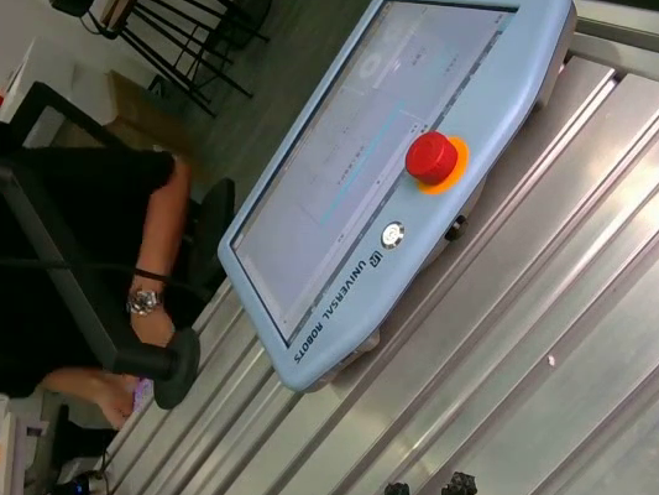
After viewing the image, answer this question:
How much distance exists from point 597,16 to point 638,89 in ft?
0.18

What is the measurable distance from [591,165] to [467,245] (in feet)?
0.24

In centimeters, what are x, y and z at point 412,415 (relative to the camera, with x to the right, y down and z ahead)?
(4.5, 9.1, 26.7)

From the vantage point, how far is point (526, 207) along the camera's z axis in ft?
0.82

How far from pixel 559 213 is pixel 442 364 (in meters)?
0.10

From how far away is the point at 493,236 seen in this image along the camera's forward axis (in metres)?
0.26

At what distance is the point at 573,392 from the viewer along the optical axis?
0.21 m

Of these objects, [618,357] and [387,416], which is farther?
[387,416]

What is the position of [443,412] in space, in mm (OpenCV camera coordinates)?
(59, 86, 255)

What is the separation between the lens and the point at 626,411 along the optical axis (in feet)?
0.66

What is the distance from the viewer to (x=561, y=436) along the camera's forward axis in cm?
21.3

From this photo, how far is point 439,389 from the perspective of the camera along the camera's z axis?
10.25 inches

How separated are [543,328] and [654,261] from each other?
5.6cm

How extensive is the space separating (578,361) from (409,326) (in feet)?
0.30

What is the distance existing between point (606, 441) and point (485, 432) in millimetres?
54

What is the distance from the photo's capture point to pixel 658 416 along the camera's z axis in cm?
19.3

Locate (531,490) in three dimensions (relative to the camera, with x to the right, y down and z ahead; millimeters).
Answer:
(90, 108, 216)

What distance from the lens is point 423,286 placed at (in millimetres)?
283

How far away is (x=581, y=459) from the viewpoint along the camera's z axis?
0.21 meters

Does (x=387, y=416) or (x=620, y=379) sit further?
(x=387, y=416)
